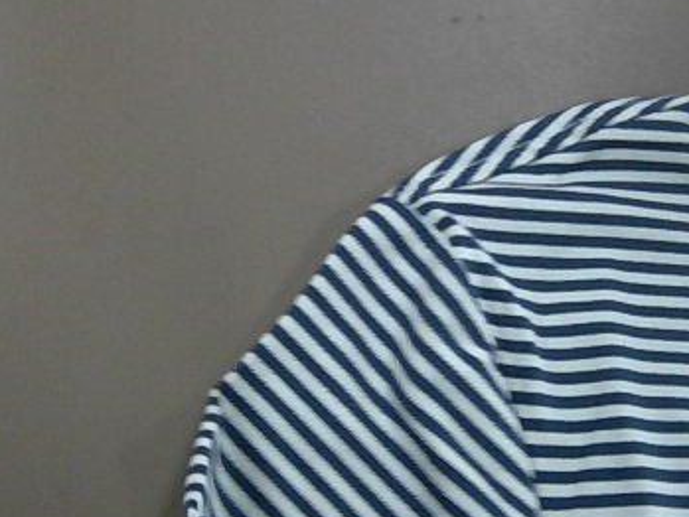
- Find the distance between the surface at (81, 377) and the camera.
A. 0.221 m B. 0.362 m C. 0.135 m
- A
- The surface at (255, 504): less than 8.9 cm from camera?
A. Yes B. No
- B
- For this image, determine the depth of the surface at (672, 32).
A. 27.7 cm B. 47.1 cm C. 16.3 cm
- A
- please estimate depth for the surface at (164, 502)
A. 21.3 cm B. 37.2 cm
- A
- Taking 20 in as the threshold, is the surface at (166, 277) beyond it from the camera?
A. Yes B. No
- B
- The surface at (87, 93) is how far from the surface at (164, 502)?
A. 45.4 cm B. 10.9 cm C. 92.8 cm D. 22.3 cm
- B
